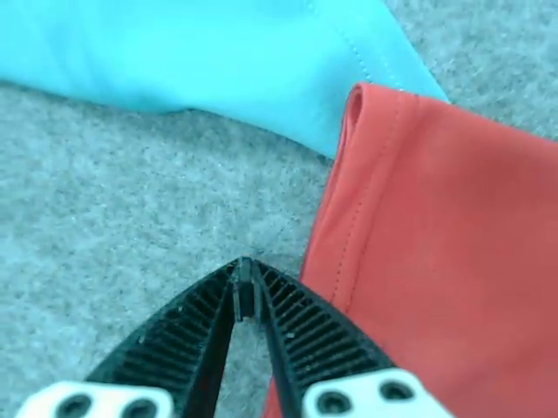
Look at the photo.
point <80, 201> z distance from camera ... 13 centimeters.
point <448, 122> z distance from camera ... 11 centimeters.
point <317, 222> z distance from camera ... 12 centimeters.
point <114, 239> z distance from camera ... 13 centimeters.
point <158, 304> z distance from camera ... 13 centimeters.
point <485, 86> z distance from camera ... 13 centimeters.
